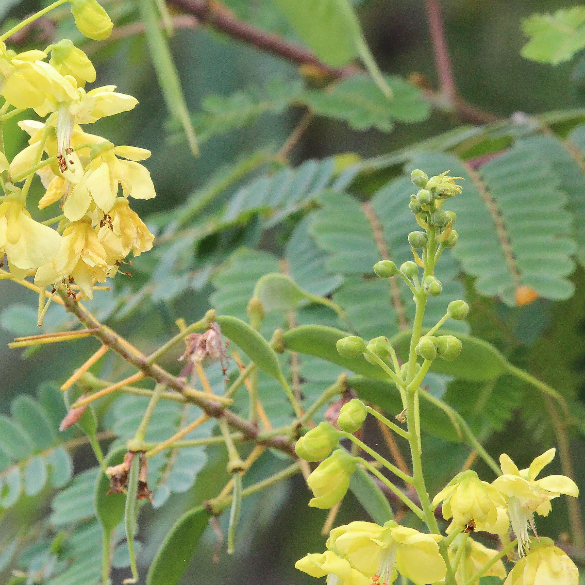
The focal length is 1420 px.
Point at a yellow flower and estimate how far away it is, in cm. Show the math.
Pixel: (529, 495)
Opposite edges: (517, 551), (547, 450)
Size in the image = √((547 - 517)² + (551 - 450)²) = 105 px
Real size ≈ 2.6 cm
Distance = focal length × real size / size in the image = 1420 × 2.6 / 105 = 35.2 cm
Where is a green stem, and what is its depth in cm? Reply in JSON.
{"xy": [33, 18], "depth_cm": 36.7}
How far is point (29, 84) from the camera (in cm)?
36.9
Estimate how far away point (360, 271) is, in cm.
53.1
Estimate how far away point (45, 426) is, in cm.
52.8
